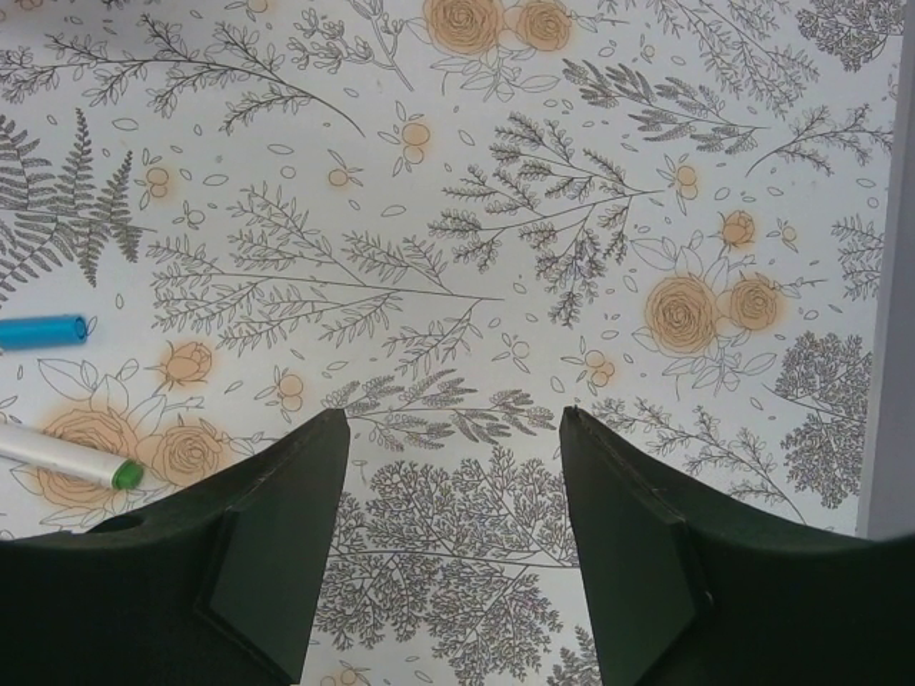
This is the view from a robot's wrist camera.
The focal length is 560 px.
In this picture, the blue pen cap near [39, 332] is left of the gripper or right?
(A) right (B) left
B
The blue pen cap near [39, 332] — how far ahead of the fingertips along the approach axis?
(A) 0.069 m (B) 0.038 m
A
